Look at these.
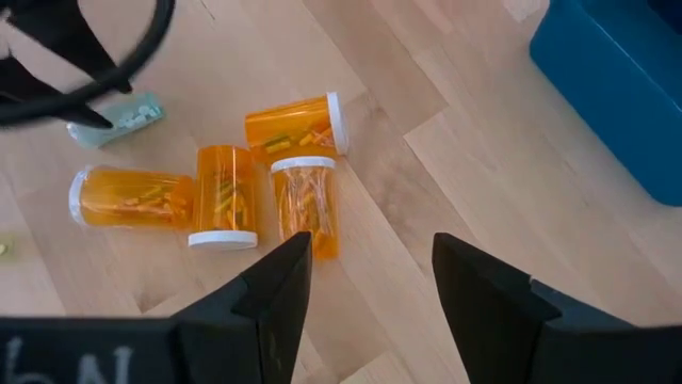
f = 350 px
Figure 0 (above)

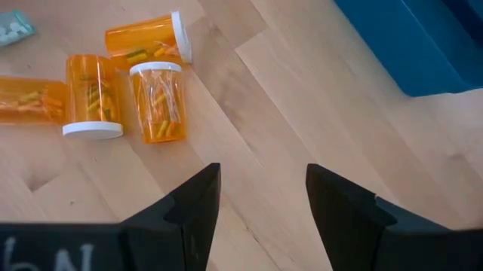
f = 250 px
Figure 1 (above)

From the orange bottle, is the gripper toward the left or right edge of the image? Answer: right
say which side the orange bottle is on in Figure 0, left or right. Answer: left
